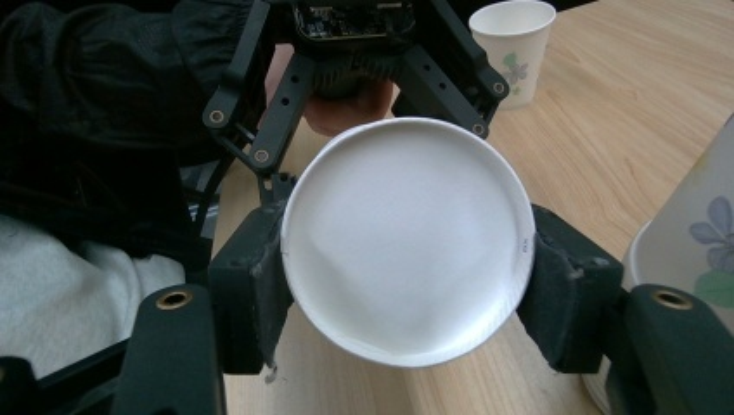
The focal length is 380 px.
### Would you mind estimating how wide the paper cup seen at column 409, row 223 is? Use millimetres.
approx. 54 mm

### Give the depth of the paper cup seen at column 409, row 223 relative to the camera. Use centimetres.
approx. 8.4 cm

